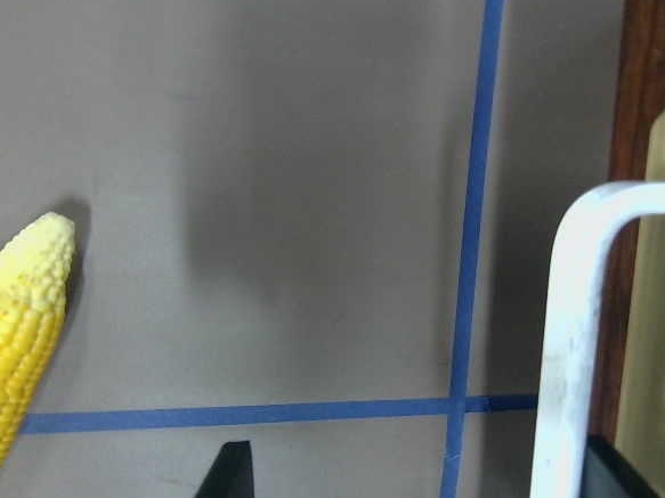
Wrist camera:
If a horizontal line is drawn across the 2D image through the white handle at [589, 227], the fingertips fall below it.
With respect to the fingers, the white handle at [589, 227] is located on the right.
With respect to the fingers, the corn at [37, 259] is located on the left.
